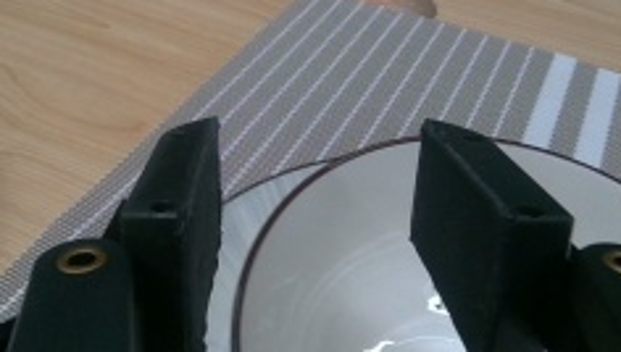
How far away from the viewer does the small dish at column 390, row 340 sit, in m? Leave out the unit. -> 0.188
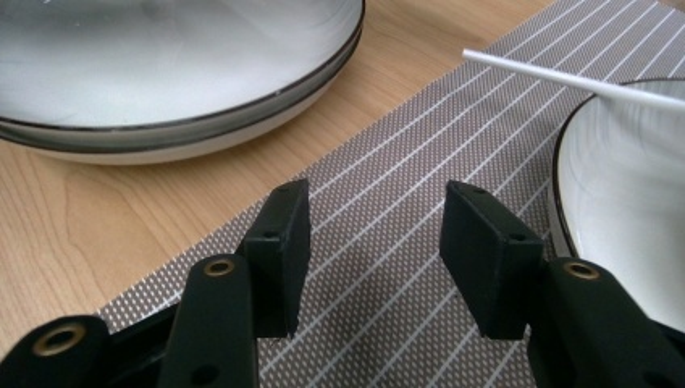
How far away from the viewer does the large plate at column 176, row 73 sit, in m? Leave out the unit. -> 0.168
